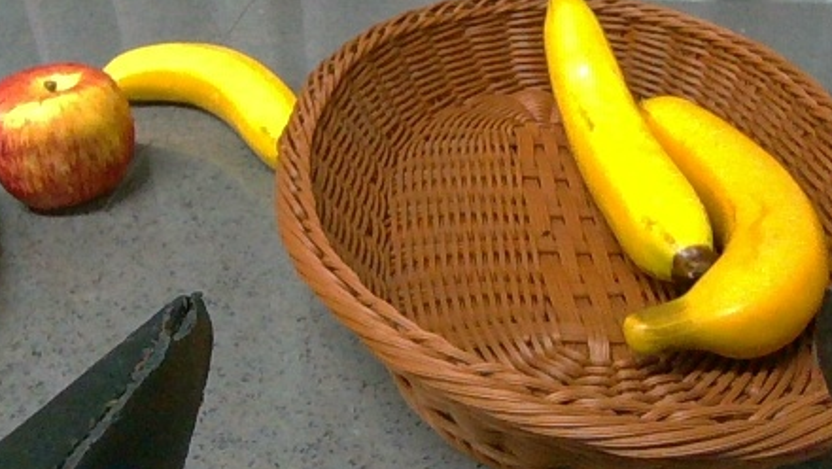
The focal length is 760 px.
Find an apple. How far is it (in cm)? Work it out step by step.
Location: (57, 123)
Endpoints: (40, 66), (75, 206)
Size in the image = √((75 - 40)² + (206 - 66)²) = 144 px
Actual size ≈ 7.2 cm
Depth = focal length × actual size / size in the image = 760 × 7.2 / 144 = 38.0 cm
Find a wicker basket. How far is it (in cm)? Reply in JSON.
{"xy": [439, 222], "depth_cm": 35.3}
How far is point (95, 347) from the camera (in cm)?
30.3
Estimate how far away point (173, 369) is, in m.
0.086
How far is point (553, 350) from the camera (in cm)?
28.8
